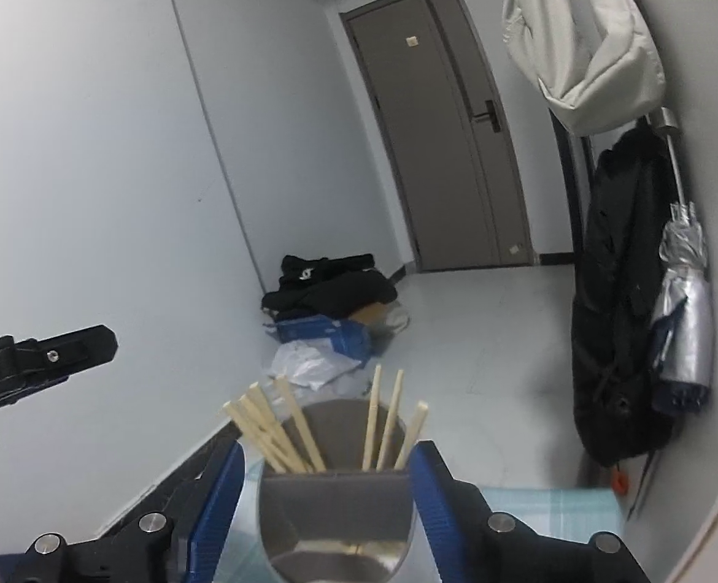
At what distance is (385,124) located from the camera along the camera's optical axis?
2461mm

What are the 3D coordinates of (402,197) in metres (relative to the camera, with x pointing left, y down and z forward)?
(-0.308, -0.666, 2.609)

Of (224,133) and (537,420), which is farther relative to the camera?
(224,133)

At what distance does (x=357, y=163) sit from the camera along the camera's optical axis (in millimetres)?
2321

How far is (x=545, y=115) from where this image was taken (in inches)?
76.53

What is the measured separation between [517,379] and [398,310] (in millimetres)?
760

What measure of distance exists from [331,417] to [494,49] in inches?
98.11

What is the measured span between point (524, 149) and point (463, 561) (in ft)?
8.12

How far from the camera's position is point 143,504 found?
0.89 meters

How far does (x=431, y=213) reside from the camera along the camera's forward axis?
8.438ft

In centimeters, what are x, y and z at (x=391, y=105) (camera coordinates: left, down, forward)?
(-24.3, -129.5, 238.3)

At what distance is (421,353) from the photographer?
1584 millimetres

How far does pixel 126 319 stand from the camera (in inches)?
38.25

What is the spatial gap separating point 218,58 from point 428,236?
70.98 inches

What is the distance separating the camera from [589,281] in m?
0.40

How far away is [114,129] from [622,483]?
173.2 cm

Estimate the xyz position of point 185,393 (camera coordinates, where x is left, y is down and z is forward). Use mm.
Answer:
(573, 325, 1123)

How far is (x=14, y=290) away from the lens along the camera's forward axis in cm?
67.7

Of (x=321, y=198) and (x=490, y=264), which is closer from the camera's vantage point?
(x=321, y=198)

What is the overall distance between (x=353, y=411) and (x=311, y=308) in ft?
3.70

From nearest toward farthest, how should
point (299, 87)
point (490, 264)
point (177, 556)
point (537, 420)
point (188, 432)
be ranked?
1. point (177, 556)
2. point (537, 420)
3. point (188, 432)
4. point (299, 87)
5. point (490, 264)

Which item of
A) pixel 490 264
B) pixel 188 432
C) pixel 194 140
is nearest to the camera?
pixel 188 432

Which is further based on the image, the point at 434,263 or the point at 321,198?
the point at 434,263
